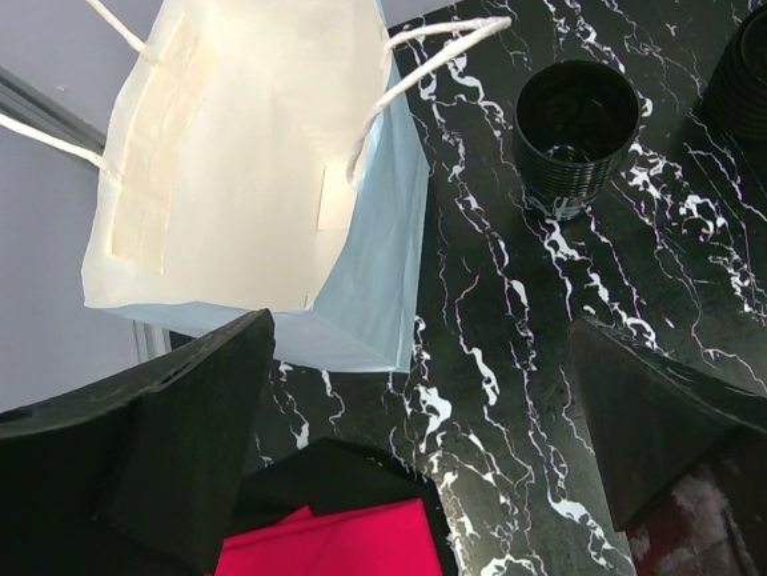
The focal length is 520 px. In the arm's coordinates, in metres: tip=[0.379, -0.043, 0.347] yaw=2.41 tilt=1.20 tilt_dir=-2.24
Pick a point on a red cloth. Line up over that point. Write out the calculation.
Red cloth: at (377, 542)
Where the gripper would land: (480, 403)
Gap right in the picture ~ -0.079 m
Gap up in the picture ~ -0.107 m
Picture right, in the arm's axes = (cos(yaw), sin(yaw)) = (cos(2.41), sin(2.41)) = (-0.744, 0.668)
Picture up, in the arm's axes = (-sin(yaw), cos(yaw)) = (-0.668, -0.744)
Move = gap right * picture right + gap up * picture up = -0.079 * (-0.744, 0.668) + (-0.107) * (-0.668, -0.744) = (0.130, 0.027) m
Goal = tip + move = (0.379, -0.043) + (0.130, 0.027) = (0.509, -0.016) m
Distance to move = sqrt(0.130**2 + 0.027**2) = 0.133 m
Already lined up (within 0.02 m)? 0.133 >= 0.02, so no
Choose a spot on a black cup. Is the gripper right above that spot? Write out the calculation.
Black cup: at (578, 106)
Where the gripper would land: (480, 403)
Gap right in the picture ~ 0.091 m
Gap up in the picture ~ 0.227 m
Picture right, in the arm's axes = (cos(yaw), sin(yaw)) = (cos(2.41), sin(2.41)) = (-0.744, 0.668)
Picture up, in the arm's axes = (-sin(yaw), cos(yaw)) = (-0.668, -0.744)
Move = gap right * picture right + gap up * picture up = 0.091 * (-0.744, 0.668) + 0.227 * (-0.668, -0.744) = (-0.219, -0.108) m
Goal = tip + move = (0.379, -0.043) + (-0.219, -0.108) = (0.160, -0.151) m
Distance to move = sqrt((-0.219)**2 + (-0.108)**2) = 0.244 m
Lined up (within 0.02 m)? 0.244 >= 0.02, so no
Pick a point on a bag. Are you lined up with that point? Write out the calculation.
Bag: at (253, 103)
Where the gripper would land: (480, 403)
Gap right in the picture ~ -0.158 m
Gap up in the picture ~ 0.209 m
Picture right, in the arm's axes = (cos(yaw), sin(yaw)) = (cos(2.41), sin(2.41)) = (-0.744, 0.668)
Picture up, in the arm's axes = (-sin(yaw), cos(yaw)) = (-0.668, -0.744)
Move = gap right * picture right + gap up * picture up = -0.158 * (-0.744, 0.668) + 0.209 * (-0.668, -0.744) = (-0.022, -0.261) m
Goal = tip + move = (0.379, -0.043) + (-0.022, -0.261) = (0.357, -0.304) m
Distance to move = sqrt((-0.022)**2 + (-0.261)**2) = 0.262 m
Lined up (within 0.02 m)? 0.262 >= 0.02, so no
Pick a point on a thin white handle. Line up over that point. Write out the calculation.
Thin white handle: at (135, 42)
Where the gripper would land: (480, 403)
Gap right in the picture ~ -0.169 m
Gap up in the picture ~ 0.171 m
Picture right, in the arm's axes = (cos(yaw), sin(yaw)) = (cos(2.41), sin(2.41)) = (-0.744, 0.668)
Picture up, in the arm's axes = (-sin(yaw), cos(yaw)) = (-0.668, -0.744)
Move = gap right * picture right + gap up * picture up = -0.169 * (-0.744, 0.668) + 0.171 * (-0.668, -0.744) = (0.012, -0.240) m
Goal = tip + move = (0.379, -0.043) + (0.012, -0.240) = (0.391, -0.283) m
Distance to move = sqrt(0.012**2 + (-0.240)**2) = 0.240 m
Already lined up (within 0.02 m)? 0.240 >= 0.02, so no
